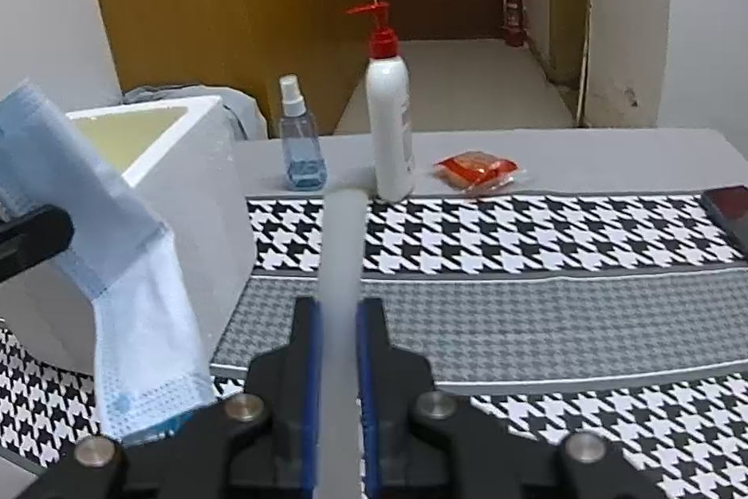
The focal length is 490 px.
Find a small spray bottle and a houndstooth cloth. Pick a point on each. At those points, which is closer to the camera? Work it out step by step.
Small spray bottle: pixel (298, 153), depth ≈ 53.1 cm
Houndstooth cloth: pixel (616, 305), depth ≈ 33.1 cm
Comparison: 33.1 < 53.1
Closer to the camera: houndstooth cloth
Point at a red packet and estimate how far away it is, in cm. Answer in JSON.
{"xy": [478, 171], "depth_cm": 49.1}
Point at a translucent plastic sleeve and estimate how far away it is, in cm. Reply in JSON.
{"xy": [340, 329], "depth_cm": 11.9}
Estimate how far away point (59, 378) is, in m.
0.335
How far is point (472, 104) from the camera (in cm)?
260.7
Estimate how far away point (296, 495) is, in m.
0.064
